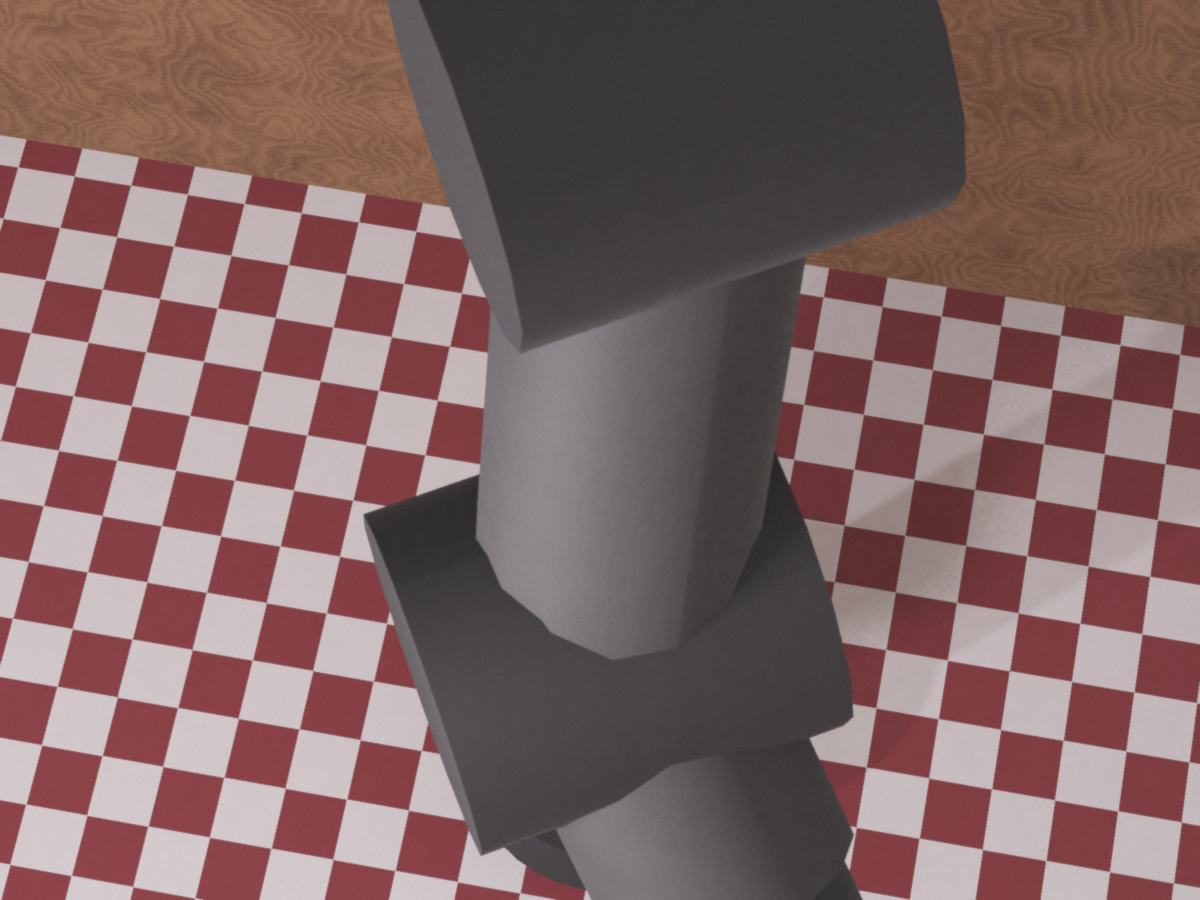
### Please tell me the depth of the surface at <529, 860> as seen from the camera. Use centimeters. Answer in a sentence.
It's roughly 118.8 cm from the lens.

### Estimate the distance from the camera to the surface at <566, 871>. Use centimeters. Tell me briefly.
Around 117.9 cm.

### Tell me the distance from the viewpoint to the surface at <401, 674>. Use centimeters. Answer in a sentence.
It's 123.3 cm away.

